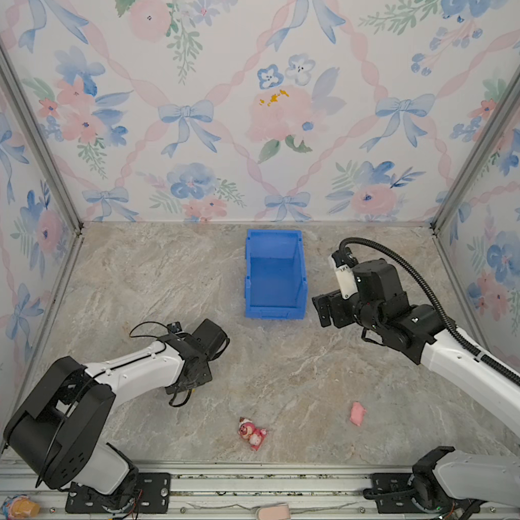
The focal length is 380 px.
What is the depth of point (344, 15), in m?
0.807
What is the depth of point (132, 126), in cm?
100.4
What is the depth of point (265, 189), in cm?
116.9
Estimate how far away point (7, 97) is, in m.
0.894
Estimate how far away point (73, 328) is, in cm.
98.9
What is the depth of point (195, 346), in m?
0.724
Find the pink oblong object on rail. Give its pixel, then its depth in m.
(273, 514), 0.713 m
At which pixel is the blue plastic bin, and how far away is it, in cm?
(269, 252), 110.9 cm
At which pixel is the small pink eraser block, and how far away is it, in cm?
(357, 412), 83.7 cm
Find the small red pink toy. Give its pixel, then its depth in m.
(255, 436), 0.795 m
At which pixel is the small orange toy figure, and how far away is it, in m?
(20, 506), 0.714 m
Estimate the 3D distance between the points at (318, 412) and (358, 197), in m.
0.665
